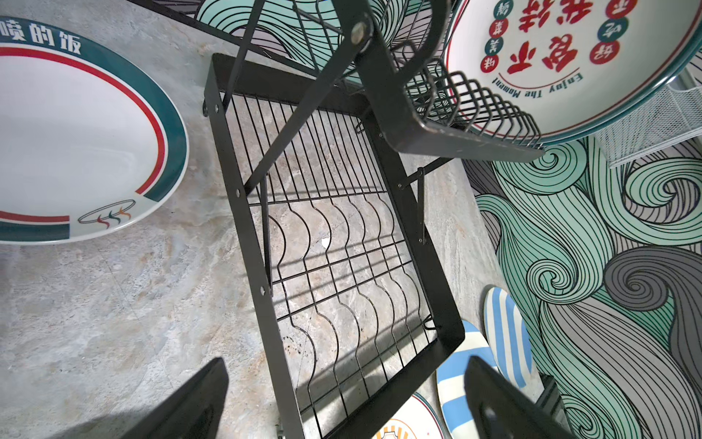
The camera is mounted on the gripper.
**Is the flat teal-rimmed plate at pixel [76, 145] on the left or right of the gripper as seen in the photo?**
left

**up or down, gripper frame, gripper line to the flat teal-rimmed plate at pixel [76, 145], how far
[inches]**
2 up

**Would moving the gripper 9.1 inches in its pointing direction leave it still before the flat teal-rimmed plate at pixel [76, 145]?**
No.

